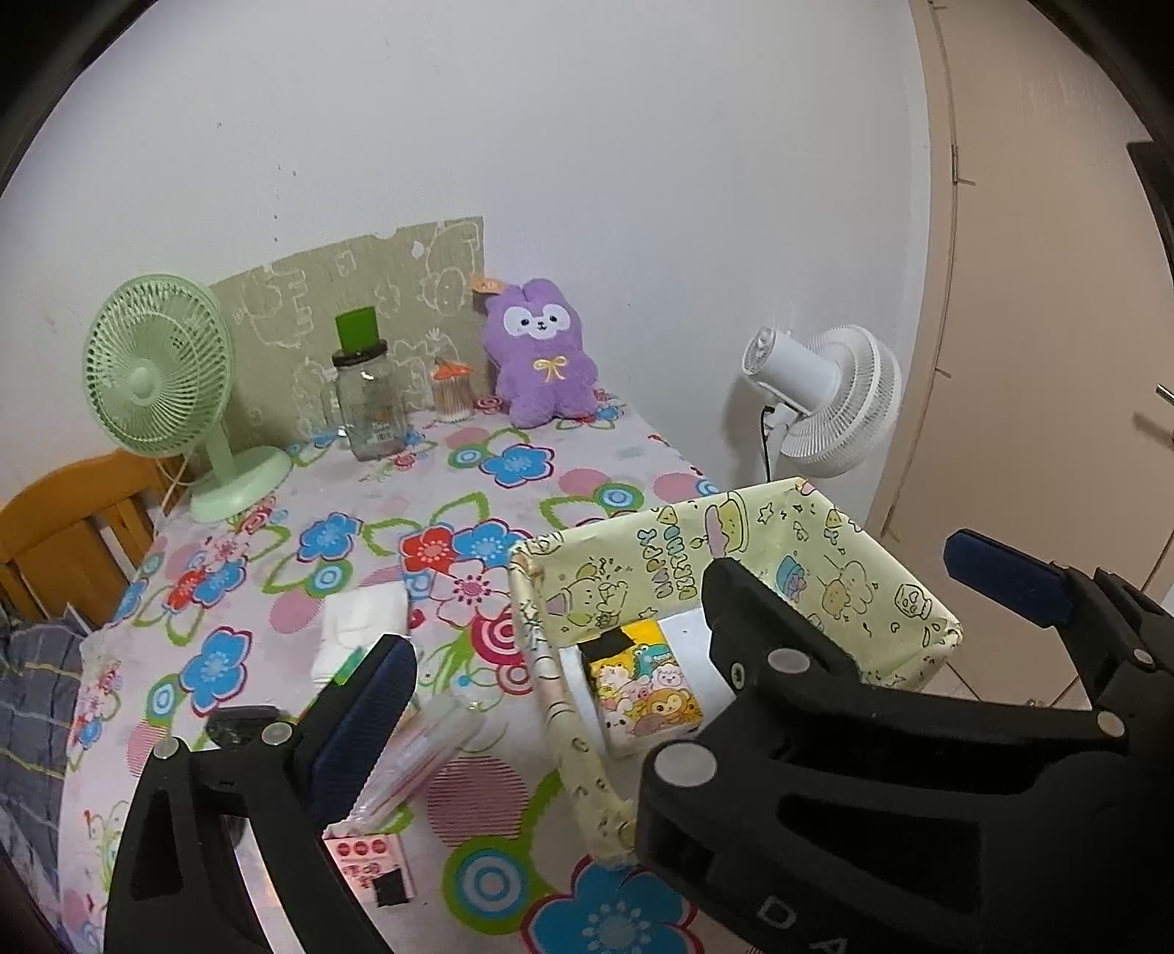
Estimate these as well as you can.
If the image is rotated 180 degrees, which side of the white floor fan does the purple plush rabbit end up on: left or right?
[A] left [B] right
-> [B] right
Placing a thin print of this photo face up on a lightbox and looking down, which side would the white floor fan appear on: right or left?
[A] right [B] left
-> [A] right
